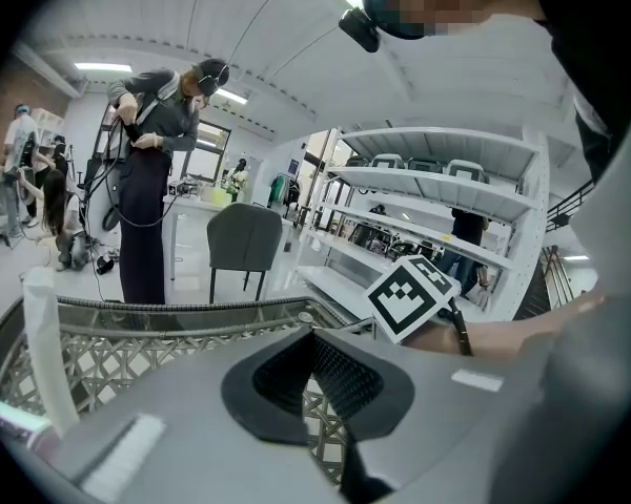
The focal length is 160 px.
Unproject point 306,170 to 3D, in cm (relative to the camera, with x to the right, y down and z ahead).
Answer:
(-30.8, -294.1, 532.5)

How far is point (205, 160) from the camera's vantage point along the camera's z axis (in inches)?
131.25

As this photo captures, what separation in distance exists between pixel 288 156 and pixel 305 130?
4.948ft

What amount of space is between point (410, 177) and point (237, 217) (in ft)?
4.377

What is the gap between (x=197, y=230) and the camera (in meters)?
2.540

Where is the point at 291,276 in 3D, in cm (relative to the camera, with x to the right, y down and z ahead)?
(-31.8, 33.4, 210.0)

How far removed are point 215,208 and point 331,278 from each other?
1533mm

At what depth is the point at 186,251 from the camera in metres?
1.717

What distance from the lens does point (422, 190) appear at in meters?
1.352

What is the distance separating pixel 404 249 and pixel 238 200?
4.044 meters

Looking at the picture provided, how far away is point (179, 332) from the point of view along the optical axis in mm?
173

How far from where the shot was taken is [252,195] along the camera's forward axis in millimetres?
3924

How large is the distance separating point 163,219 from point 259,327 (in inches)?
31.92

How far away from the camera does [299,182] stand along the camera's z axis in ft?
16.376

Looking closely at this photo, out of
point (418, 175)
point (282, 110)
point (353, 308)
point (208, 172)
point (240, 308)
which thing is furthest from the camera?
point (208, 172)

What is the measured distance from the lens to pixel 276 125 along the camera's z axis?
3420 mm

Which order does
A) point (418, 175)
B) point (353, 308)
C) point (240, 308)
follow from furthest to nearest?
1. point (353, 308)
2. point (418, 175)
3. point (240, 308)

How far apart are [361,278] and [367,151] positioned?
1.681 meters

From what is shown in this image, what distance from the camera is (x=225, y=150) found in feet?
11.081

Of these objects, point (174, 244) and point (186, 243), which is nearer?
point (174, 244)

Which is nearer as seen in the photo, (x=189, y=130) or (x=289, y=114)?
(x=189, y=130)

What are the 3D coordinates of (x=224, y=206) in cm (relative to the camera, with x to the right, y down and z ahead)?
(-52.7, -26.7, 82.3)
